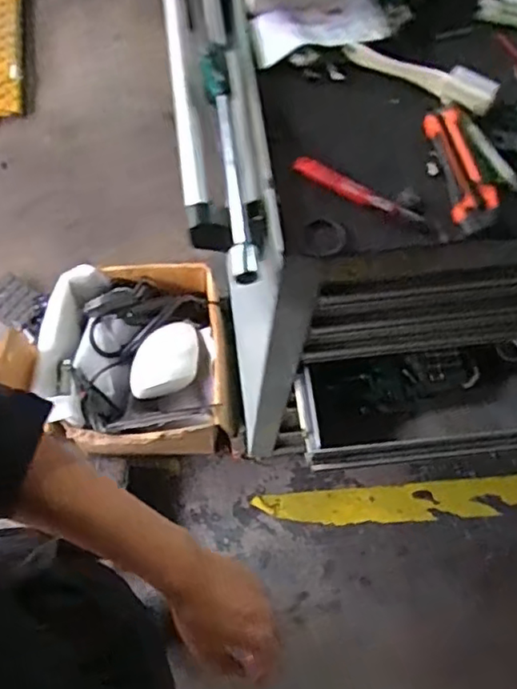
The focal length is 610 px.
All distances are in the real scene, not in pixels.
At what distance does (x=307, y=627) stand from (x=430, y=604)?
1.042ft

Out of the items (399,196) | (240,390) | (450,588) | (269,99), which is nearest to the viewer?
(399,196)

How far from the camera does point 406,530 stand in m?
1.541

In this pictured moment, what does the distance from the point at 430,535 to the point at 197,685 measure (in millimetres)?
700

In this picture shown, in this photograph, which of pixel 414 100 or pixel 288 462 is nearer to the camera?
pixel 414 100

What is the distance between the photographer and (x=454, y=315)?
82.9 centimetres

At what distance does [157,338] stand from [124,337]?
8.0 centimetres

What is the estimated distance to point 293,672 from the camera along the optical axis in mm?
1399

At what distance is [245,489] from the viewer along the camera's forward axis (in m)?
1.556

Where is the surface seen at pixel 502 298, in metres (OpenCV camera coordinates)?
(0.300, -0.048, 0.802)

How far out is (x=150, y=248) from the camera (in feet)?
6.497

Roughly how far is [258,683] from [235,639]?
110.4cm

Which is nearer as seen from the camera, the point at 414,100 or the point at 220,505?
the point at 414,100

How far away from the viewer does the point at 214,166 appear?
2.582 feet

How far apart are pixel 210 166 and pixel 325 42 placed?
0.180m

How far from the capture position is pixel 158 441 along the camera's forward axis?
1371 mm

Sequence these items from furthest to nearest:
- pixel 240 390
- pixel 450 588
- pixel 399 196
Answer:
pixel 450 588
pixel 240 390
pixel 399 196

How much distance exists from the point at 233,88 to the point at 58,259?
4.610ft

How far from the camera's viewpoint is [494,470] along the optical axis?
1.596 m

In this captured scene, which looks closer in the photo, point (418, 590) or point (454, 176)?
point (454, 176)

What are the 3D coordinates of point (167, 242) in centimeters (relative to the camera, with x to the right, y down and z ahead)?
(-29.4, -30.1, 196.9)

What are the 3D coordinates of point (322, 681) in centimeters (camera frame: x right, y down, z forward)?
(15.5, 82.7, 138.6)

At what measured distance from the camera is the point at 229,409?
1.381 metres
